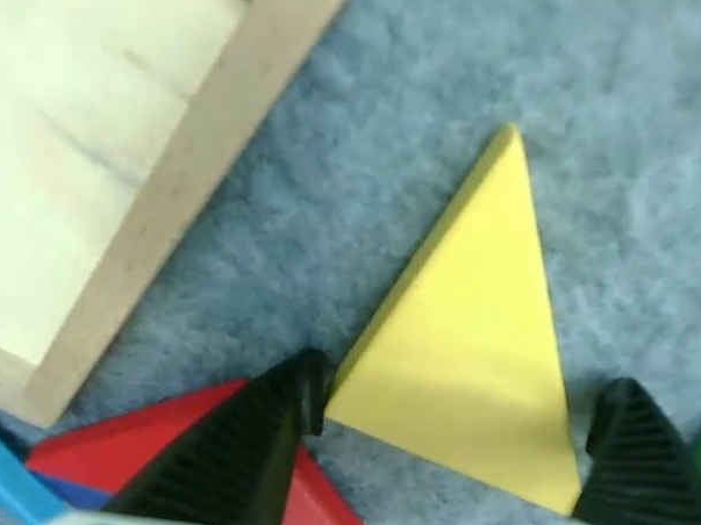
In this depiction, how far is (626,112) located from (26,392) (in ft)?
0.435

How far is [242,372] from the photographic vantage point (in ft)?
0.391

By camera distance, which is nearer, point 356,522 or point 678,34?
point 678,34

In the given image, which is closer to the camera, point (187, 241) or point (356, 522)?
point (187, 241)

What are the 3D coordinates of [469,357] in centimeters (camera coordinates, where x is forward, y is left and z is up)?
(9.8, -2.2, -1.8)

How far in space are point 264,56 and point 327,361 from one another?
64 mm

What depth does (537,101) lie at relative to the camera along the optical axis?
80 mm

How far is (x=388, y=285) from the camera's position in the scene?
4.00 inches

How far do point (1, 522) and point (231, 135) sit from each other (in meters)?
0.167

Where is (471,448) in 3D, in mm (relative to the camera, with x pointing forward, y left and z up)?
(112, -26, -40)

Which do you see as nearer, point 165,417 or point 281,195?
point 281,195

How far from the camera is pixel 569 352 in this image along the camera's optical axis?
105 millimetres

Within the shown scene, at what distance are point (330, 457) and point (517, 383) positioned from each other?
5.5cm

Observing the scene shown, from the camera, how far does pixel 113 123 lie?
3.45 inches

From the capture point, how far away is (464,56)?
7.8 centimetres

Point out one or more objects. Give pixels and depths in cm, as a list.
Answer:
- yellow triangle (470, 350): 9.7 cm
- square wooden tray (201, 151): 8.2 cm
- red triangle (104, 454): 12.6 cm
- grey carpet (435, 94): 8.1 cm

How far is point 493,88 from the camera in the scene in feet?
0.263

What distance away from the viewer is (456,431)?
109 millimetres
